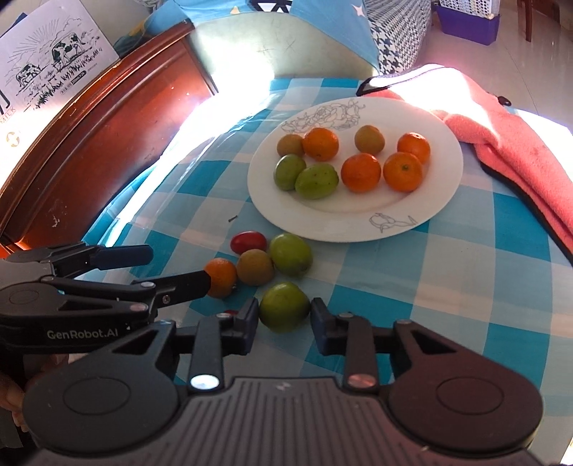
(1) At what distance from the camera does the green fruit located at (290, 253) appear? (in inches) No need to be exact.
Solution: 7 in
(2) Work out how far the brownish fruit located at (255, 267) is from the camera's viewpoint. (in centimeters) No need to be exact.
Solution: 19 cm
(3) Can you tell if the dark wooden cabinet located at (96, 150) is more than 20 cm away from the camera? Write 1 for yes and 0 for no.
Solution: 1
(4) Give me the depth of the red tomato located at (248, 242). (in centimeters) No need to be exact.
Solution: 21 cm
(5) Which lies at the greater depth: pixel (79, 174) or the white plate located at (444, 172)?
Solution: pixel (79, 174)
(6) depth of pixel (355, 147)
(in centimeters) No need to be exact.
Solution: 25 cm
